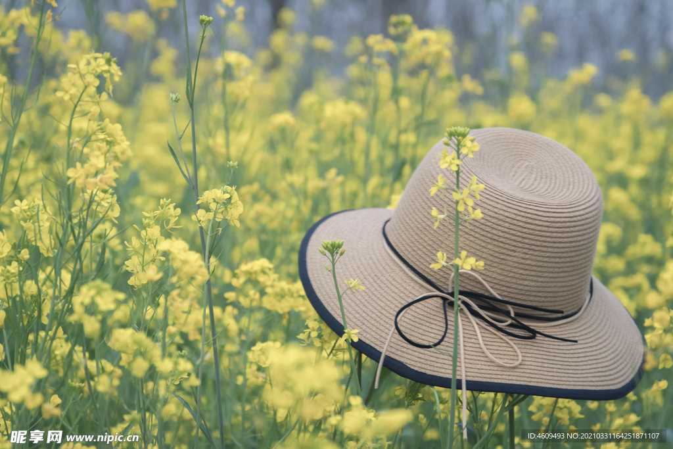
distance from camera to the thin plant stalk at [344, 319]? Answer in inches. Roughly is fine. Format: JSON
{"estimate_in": 20}
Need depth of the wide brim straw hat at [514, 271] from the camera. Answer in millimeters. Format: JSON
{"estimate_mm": 604}
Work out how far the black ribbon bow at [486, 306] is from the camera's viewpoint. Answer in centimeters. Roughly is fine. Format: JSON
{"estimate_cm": 61}
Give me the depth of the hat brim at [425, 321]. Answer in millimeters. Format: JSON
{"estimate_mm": 595}
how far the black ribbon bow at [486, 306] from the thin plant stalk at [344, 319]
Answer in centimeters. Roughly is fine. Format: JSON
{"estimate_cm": 18}
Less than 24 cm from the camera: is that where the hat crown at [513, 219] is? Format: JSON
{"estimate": false}
